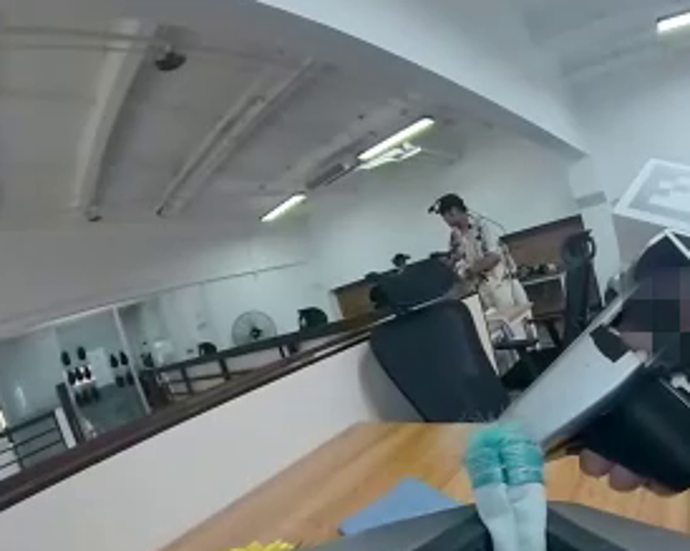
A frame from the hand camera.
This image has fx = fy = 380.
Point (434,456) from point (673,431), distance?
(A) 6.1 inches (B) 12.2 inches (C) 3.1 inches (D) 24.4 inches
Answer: (D)
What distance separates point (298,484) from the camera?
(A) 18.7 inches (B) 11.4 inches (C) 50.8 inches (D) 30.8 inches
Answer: (D)
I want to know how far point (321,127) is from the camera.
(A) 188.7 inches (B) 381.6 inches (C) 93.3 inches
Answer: (A)
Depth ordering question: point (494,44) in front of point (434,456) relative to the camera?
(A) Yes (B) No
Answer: (B)
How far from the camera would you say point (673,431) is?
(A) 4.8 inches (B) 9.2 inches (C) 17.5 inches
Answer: (A)
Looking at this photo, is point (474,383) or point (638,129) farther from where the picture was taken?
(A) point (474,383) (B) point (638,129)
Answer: (B)
